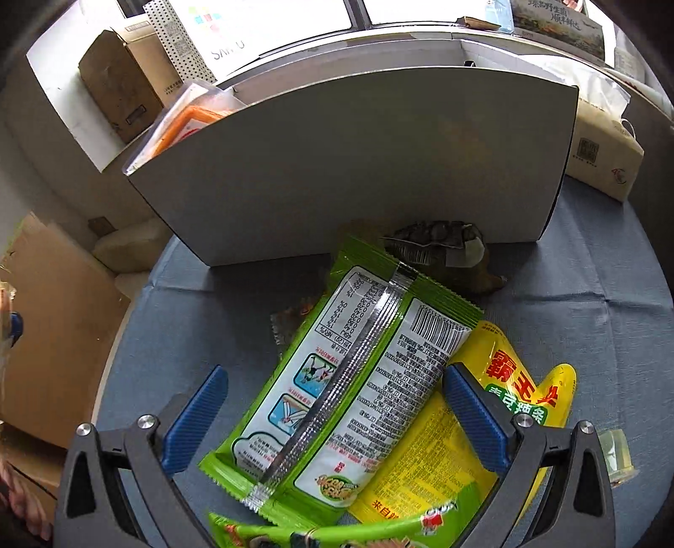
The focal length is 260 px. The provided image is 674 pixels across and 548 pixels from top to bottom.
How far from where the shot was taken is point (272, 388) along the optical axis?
11.3 cm

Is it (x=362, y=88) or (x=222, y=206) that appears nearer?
(x=362, y=88)

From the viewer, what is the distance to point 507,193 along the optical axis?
11.8 cm

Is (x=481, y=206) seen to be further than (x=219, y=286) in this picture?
No

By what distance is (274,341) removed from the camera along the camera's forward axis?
167 mm

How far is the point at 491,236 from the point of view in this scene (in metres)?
0.150

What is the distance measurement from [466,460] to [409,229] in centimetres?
13.0

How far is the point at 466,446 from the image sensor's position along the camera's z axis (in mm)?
89

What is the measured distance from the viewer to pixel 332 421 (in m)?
0.102

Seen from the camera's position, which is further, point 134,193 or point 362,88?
point 134,193

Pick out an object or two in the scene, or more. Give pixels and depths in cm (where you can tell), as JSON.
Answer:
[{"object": "green-and-white packet", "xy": [337, 392], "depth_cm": 10.5}, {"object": "dark packet", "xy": [438, 249], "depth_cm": 12.9}, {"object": "yellow packet", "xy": [518, 392], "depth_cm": 8.7}, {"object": "tissue pack", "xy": [603, 156]}]

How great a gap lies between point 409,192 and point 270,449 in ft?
0.499

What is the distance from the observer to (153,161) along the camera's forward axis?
0.123 meters

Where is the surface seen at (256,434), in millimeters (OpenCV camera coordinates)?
(-36, 68, 107)

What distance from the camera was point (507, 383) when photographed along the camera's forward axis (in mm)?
92

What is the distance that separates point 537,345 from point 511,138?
11.4cm

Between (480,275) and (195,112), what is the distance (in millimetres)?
201

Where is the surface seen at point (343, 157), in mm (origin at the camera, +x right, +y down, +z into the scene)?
(6, -69, 121)
